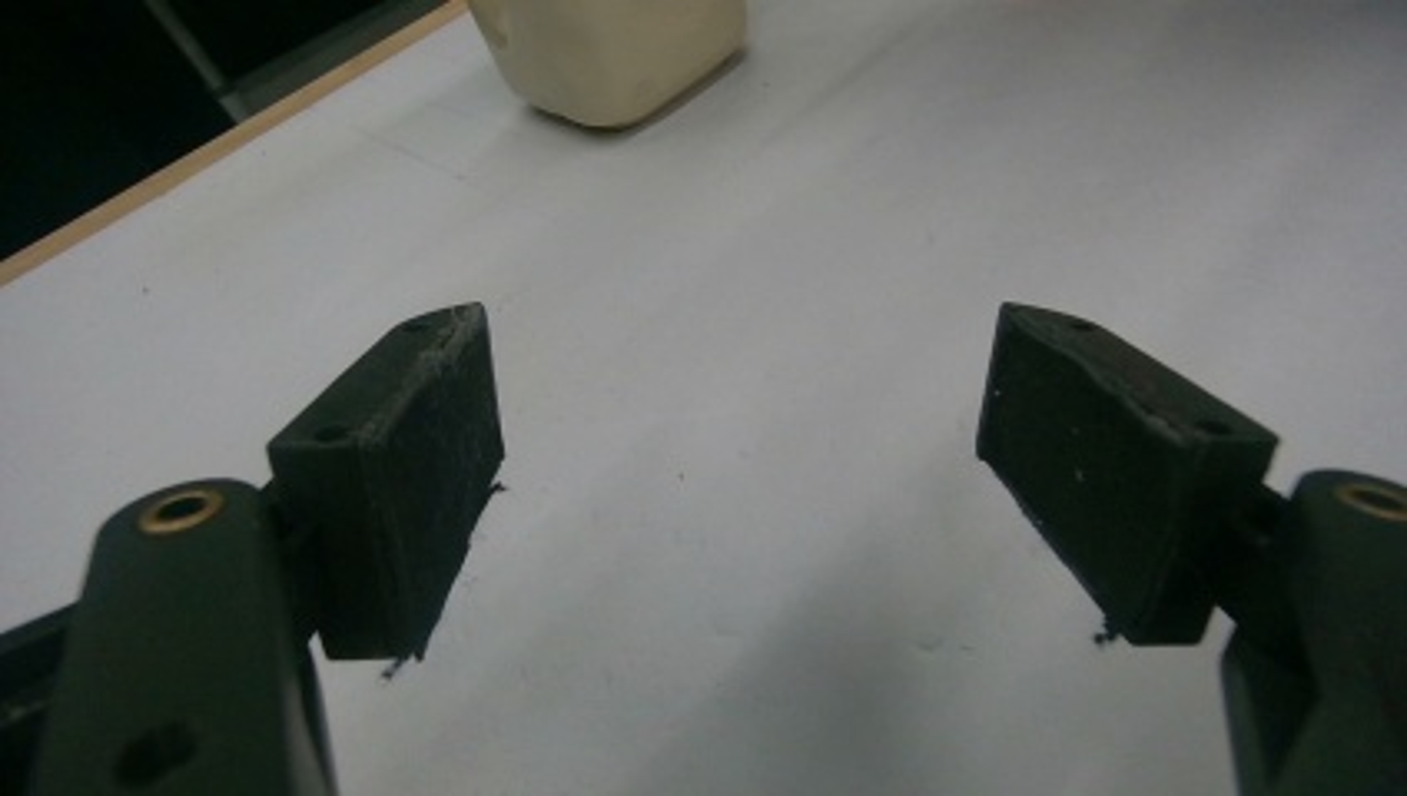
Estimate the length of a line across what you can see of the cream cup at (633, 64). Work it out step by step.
True size ~ 8.7 cm
Edges: (496, 64), (725, 64)
Size in the image = 725 - 496 = 229 px
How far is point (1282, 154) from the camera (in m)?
0.18
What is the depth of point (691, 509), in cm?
15.3
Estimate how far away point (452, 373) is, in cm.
9.3
